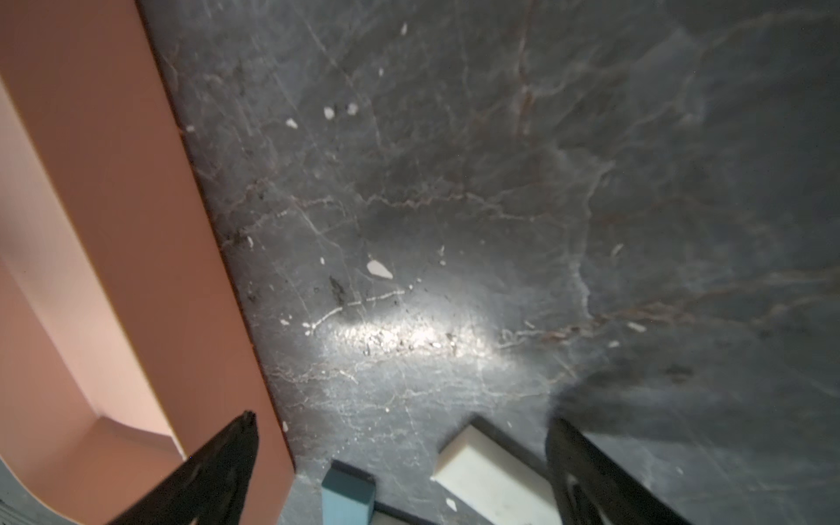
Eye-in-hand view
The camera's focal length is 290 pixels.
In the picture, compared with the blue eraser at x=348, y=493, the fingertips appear higher.
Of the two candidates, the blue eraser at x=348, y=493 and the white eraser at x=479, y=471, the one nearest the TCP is the white eraser.
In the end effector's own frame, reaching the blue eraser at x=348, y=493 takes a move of 27 mm to the left, 64 mm down and 16 mm forward.
